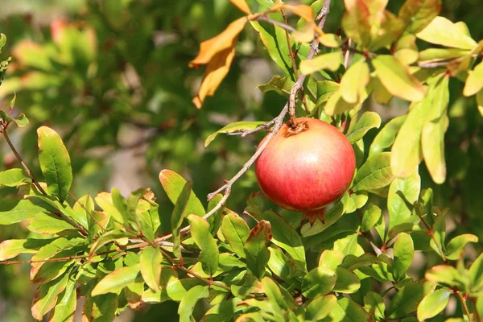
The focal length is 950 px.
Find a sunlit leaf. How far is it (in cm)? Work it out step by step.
Pixel: (55, 163)
Endpoints: (45, 126), (63, 200)
Size in the image = sqrt((63 - 45)^2 + (200 - 126)^2) = 76 px
True size: about 5.9 cm
Depth = focal length * true size / size in the image = 950 * 5.9 / 76 = 73.8 cm
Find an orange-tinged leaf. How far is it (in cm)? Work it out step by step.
Pixel: (214, 75)
Endpoints: (196, 105), (232, 47)
Size in the image = sqrt((232 - 196)^2 + (105 - 47)^2) = 68 px
True size: about 5.4 cm
Depth = focal length * true size / size in the image = 950 * 5.4 / 68 = 75.4 cm
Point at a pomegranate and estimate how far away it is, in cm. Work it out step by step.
Pixel: (306, 167)
Endpoints: (266, 196), (345, 138)
Size in the image = sqrt((345 - 266)^2 + (196 - 138)^2) = 98 px
True size: about 7.2 cm
Depth = focal length * true size / size in the image = 950 * 7.2 / 98 = 69.8 cm
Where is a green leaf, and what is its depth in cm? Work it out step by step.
Pixel: (436, 129)
Endpoints: (433, 180), (439, 75)
Size in the image = sqrt((439 - 433)^2 + (180 - 75)^2) = 105 px
True size: about 7.2 cm
Depth = focal length * true size / size in the image = 950 * 7.2 / 105 = 65.1 cm
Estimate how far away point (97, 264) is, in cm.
74.1
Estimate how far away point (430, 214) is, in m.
0.764
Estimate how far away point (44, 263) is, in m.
0.733
